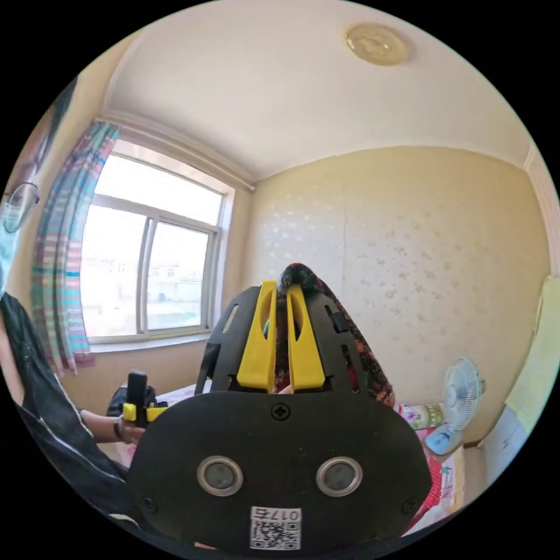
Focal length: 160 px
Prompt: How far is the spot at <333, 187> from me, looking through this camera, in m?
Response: 1.44 m

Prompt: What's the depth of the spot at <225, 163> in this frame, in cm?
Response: 172 cm

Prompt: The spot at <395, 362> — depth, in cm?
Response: 103 cm

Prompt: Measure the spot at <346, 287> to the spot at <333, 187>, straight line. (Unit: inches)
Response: 40 in

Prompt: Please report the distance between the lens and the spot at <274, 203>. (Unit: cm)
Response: 192 cm

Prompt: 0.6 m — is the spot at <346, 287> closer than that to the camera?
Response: no

